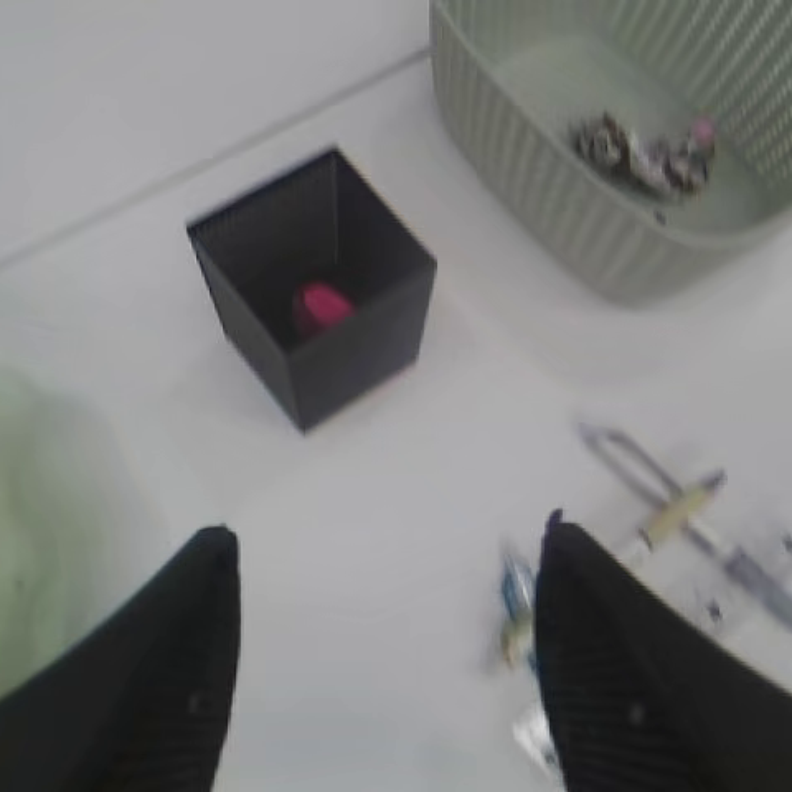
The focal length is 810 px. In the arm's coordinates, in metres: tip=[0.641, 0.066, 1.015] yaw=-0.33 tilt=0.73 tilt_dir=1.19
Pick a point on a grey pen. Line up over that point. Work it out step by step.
Grey pen: pixel (740, 565)
Spot straight below the gripper: (355, 645)
Gap right in the image ≈ 0.173 m
Gap up in the image ≈ 0.036 m
Image right, in the arm's axes = (cos(yaw), sin(yaw)) = (cos(-0.33), sin(-0.33)) = (0.946, -0.324)
Image up, in the arm's axes = (-sin(yaw), cos(yaw)) = (0.324, 0.946)
Move = gap right × image right + gap up × image up = 0.173 × (0.946, -0.324) + 0.036 × (0.324, 0.946) = (0.175, -0.022) m
New position = tip + move = (0.641, 0.066) + (0.175, -0.022) = (0.816, 0.044) m
Length of the move = √(0.175² + (-0.022)²) = 0.176 m
Already lined up (within 0.02 m)? 0.176 ≥ 0.02, so no
